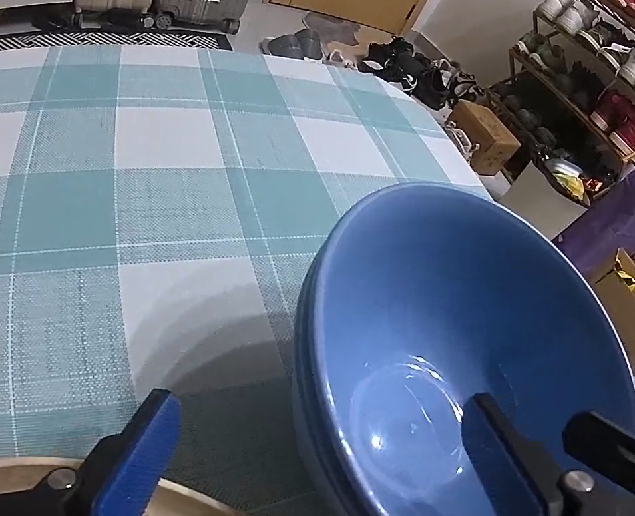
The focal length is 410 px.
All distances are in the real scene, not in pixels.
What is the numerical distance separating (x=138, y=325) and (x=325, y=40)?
225.8 cm

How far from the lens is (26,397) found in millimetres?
168

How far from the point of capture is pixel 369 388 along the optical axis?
0.682 feet

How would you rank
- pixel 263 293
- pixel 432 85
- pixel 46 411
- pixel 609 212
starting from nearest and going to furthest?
1. pixel 46 411
2. pixel 263 293
3. pixel 609 212
4. pixel 432 85

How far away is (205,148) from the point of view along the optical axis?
0.335m

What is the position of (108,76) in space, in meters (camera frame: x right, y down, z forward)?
(-0.211, -0.187, 0.347)

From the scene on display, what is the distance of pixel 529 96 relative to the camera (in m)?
1.775

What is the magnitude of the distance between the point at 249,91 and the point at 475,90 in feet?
6.694

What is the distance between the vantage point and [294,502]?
19.5 cm

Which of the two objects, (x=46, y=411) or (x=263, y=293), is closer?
(x=46, y=411)

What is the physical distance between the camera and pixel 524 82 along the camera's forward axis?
1.810 metres

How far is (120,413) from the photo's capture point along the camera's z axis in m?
0.188

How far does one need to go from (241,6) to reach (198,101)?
1.582 m

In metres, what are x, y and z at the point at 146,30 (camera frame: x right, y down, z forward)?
(-0.744, -1.004, 1.475)

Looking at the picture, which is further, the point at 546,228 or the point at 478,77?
the point at 478,77

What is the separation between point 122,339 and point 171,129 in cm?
20.2

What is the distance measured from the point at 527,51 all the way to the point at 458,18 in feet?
3.545

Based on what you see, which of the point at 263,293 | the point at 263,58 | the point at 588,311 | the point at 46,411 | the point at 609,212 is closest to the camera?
the point at 46,411

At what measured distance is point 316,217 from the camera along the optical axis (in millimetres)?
335

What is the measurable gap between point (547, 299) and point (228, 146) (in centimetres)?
28.2

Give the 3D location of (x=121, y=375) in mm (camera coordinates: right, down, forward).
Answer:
(-109, 64, 201)

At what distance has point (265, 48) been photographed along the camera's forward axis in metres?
1.684
